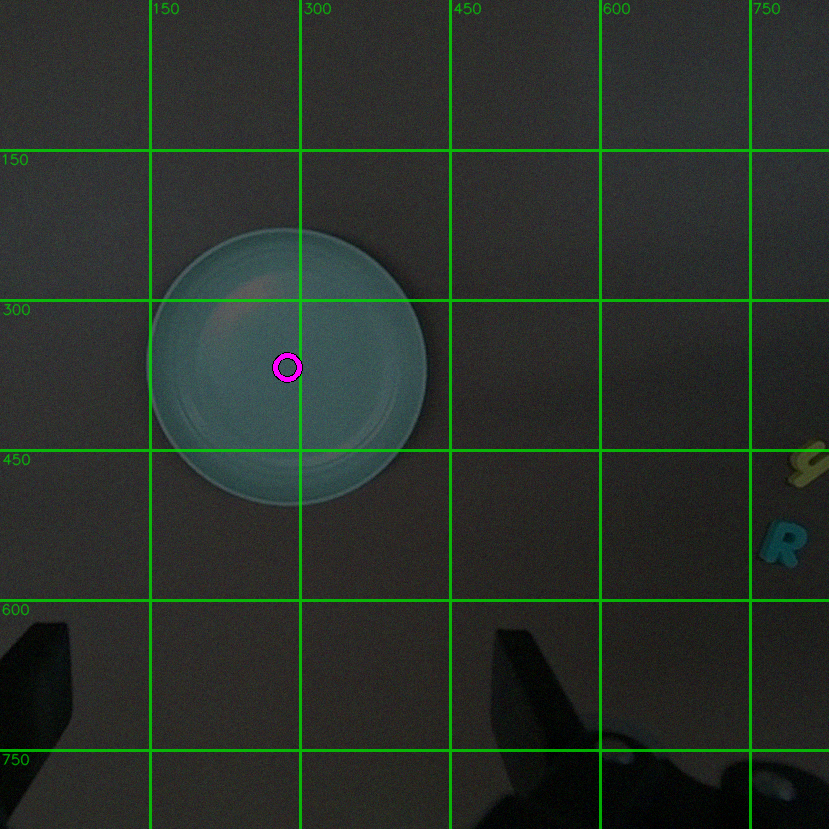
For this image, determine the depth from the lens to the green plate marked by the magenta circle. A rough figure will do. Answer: Maybe 53cm.
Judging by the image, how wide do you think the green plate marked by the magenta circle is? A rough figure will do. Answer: Approximately 20cm.
